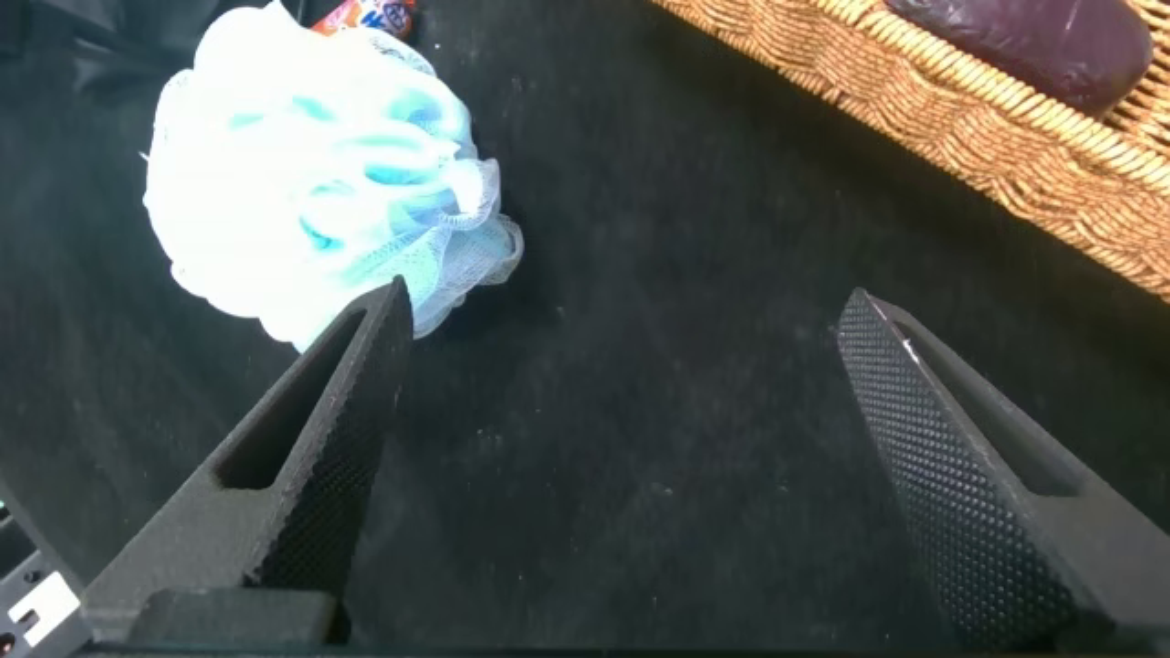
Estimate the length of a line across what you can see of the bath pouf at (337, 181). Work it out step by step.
Physical size ≈ 12.6 cm
Edges: (262, 324), (409, 48)
Size in pixels = √((409 - 262)² + (324 - 48)²) = 313 px
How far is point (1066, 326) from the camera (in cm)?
22.4
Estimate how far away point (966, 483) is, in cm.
8.4
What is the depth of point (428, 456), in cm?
29.6
